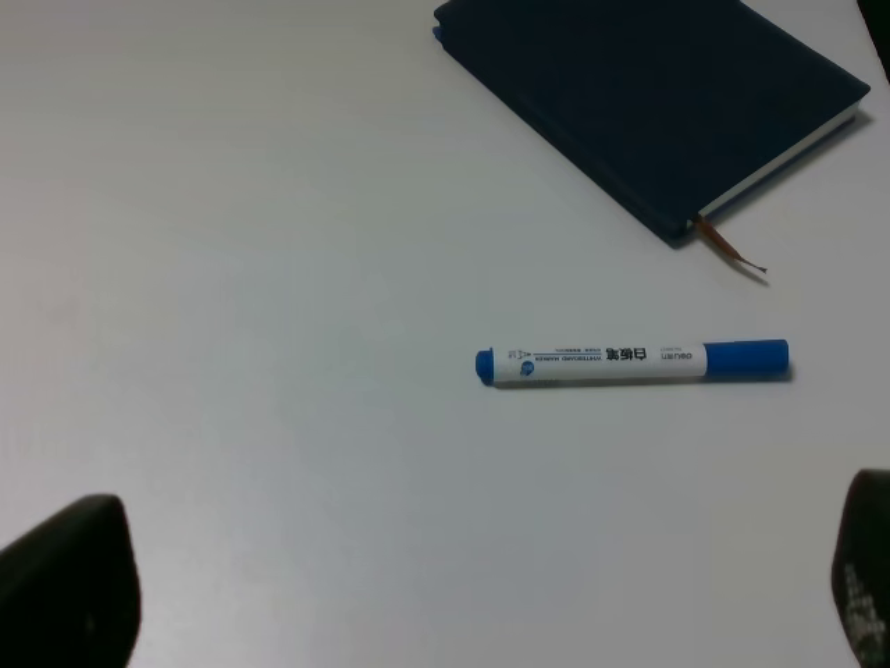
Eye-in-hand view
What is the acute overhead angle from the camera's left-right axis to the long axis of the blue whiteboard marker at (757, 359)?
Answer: 3°
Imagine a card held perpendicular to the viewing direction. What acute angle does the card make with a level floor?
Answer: 34°
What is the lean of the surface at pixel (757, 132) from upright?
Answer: 88°
